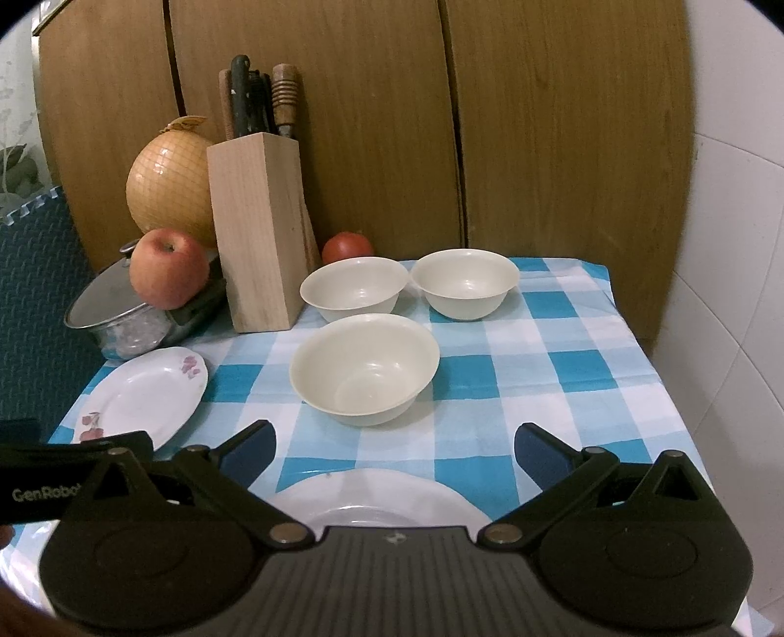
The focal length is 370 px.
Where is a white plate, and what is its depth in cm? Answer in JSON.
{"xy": [153, 392], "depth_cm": 31.9}
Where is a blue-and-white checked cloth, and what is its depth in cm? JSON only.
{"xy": [556, 359], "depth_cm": 31.4}
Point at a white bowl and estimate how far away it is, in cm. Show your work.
Position in the image: (363, 368)
Edges: (311, 336), (418, 393)
Size in the image = sqrt((418 - 311)^2 + (393 - 336)^2) = 121 px
True size ≈ 10.0 cm
Depth = focal length * true size / size in the image = 370 * 10.0 / 121 = 30.6 cm
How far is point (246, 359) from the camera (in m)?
0.36
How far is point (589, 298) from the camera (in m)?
0.39
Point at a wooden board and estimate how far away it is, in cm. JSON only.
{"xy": [379, 173], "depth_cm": 44.4}
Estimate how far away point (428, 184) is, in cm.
44.9
